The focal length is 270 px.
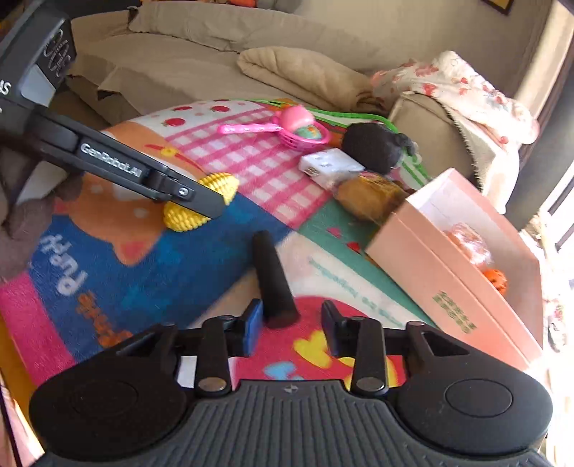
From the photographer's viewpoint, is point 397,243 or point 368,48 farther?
point 368,48

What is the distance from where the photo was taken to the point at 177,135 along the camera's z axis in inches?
11.23

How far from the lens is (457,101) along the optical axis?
39.5 centimetres

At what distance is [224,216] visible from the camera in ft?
0.746

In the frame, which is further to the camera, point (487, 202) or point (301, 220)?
point (487, 202)

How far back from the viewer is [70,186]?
18.9cm

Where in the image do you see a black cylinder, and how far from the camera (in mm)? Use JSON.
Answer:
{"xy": [271, 273], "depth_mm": 182}

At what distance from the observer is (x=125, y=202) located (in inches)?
7.97

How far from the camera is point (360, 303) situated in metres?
0.208

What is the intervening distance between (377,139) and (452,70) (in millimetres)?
336

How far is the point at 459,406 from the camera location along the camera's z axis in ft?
0.139

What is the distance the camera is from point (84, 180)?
200 millimetres

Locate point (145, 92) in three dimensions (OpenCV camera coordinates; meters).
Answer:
(-0.529, -0.542, 0.753)

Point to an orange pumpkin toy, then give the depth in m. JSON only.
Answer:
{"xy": [497, 278], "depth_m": 0.248}

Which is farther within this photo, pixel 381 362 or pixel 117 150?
pixel 117 150

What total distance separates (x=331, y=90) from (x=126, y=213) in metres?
0.615

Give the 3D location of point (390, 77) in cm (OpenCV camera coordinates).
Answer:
(22.2, -36.7, 48.5)

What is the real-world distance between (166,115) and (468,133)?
1.572 ft

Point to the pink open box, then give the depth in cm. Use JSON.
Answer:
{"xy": [448, 273], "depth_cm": 18.8}

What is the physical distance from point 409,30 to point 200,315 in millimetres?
1373
